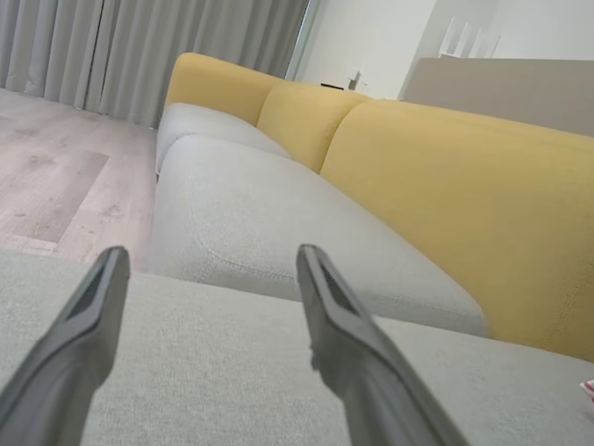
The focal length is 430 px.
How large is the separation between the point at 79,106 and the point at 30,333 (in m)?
3.513

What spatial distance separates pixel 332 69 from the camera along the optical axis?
277.2 centimetres

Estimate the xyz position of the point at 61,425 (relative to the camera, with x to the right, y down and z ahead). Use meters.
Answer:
(-0.035, 0.030, 0.058)

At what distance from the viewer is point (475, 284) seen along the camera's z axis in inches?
36.32

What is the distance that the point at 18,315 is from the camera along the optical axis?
278mm

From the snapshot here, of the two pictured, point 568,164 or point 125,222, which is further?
point 125,222

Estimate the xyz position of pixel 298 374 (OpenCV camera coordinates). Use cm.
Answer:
(0.1, 11.7, 33.8)

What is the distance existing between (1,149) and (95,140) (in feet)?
2.355

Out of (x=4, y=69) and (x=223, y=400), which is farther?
(x=4, y=69)

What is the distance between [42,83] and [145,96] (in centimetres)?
82.1

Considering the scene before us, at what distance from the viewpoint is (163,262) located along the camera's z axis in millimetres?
742

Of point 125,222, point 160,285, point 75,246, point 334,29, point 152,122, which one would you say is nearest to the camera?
point 160,285

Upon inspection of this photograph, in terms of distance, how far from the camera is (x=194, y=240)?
680 mm

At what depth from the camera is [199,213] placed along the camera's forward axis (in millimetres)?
762

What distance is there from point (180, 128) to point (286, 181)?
0.855 m

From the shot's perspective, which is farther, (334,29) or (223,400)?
(334,29)

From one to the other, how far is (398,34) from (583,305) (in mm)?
1676

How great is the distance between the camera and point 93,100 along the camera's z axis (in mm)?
3250

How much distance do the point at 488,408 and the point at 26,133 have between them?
2.396 m

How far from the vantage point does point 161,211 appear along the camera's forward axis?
1.045 meters

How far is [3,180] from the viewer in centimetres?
139.0

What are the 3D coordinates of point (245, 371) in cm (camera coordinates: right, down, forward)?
(-3.8, 11.0, 31.7)

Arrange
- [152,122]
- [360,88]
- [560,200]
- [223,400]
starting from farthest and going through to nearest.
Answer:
[152,122]
[360,88]
[560,200]
[223,400]
